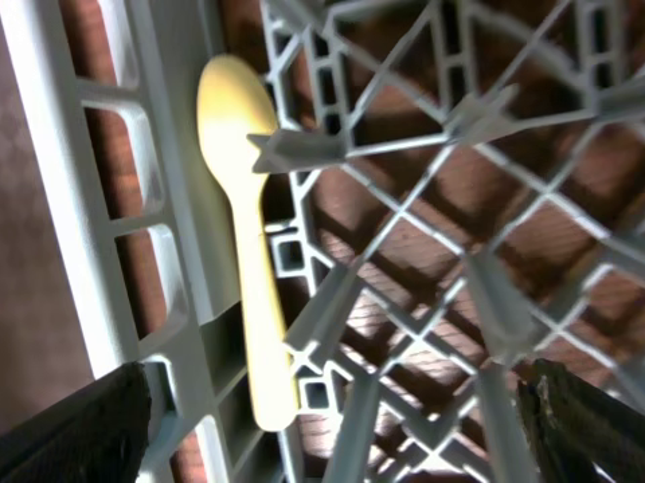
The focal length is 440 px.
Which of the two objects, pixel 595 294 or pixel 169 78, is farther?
pixel 595 294

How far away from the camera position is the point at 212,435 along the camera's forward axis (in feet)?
0.523

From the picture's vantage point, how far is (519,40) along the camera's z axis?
153 millimetres

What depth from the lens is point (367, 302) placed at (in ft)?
0.671

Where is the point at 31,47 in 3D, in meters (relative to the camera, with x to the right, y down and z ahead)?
(-0.071, -0.048, 0.107)

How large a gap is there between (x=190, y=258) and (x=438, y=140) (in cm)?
10.3

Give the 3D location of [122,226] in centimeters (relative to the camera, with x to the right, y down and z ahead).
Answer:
(-5.8, -0.4, 12.6)

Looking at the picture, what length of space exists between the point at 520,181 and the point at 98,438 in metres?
0.171

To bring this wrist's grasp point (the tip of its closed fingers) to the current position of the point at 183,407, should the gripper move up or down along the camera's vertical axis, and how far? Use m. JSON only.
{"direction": "down", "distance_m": 0.020}

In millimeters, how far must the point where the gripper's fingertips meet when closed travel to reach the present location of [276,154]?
58

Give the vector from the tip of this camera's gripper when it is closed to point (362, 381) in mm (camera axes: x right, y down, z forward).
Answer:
(16, 28, 98)

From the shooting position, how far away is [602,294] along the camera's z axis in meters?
0.182

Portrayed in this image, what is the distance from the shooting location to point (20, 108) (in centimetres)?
22.2

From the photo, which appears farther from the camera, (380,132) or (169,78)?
(380,132)

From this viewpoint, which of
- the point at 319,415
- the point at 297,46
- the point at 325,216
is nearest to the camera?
the point at 297,46

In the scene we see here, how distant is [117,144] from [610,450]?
224 millimetres

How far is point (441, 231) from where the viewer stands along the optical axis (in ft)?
0.571

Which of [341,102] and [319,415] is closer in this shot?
[341,102]

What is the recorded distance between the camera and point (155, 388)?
14.1 cm

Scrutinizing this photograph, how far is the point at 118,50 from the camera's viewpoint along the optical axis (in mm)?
136

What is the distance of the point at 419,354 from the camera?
0.205 m

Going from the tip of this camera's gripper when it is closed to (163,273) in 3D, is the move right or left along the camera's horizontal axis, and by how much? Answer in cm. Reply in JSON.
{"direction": "left", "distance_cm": 5.6}

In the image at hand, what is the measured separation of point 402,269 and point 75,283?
131 millimetres

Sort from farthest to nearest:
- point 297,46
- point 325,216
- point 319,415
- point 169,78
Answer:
point 319,415, point 325,216, point 297,46, point 169,78

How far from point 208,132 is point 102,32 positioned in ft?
0.316

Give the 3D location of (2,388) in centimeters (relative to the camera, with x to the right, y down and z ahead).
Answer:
(-19.2, 8.8, 26.3)

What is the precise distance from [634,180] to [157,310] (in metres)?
0.228
